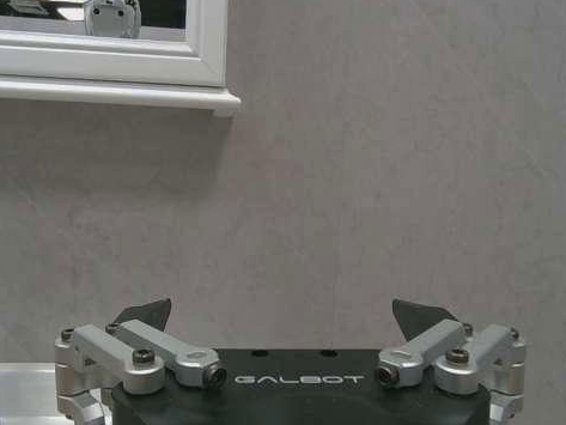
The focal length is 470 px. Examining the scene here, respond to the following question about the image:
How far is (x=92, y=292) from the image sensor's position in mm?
655

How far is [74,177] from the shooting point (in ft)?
2.073

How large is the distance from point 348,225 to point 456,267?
0.618 ft

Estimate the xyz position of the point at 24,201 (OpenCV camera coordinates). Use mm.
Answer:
(-359, -15, 625)

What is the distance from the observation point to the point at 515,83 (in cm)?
71.7

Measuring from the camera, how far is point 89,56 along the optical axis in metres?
0.514

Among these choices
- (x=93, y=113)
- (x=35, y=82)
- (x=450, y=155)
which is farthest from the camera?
(x=450, y=155)

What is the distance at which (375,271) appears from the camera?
0.720 m

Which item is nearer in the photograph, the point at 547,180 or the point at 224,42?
the point at 224,42

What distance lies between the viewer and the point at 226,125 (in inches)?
25.90

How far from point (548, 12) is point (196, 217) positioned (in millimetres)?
612

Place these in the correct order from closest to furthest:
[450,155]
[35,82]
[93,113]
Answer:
[35,82]
[93,113]
[450,155]

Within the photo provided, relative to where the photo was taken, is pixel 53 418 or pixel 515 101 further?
pixel 515 101

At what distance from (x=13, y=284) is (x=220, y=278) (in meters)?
0.291

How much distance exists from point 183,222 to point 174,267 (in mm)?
68

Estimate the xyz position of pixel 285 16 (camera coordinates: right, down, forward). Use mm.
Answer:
(3, -278, 652)

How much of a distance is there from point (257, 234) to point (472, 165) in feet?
1.129

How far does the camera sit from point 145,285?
0.666 m

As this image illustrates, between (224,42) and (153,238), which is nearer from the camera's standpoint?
(224,42)

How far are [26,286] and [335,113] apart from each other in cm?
50.6

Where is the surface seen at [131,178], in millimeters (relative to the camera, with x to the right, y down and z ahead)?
(-215, -47, 645)

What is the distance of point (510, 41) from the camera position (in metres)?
0.707

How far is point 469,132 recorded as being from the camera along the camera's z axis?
71.6 centimetres
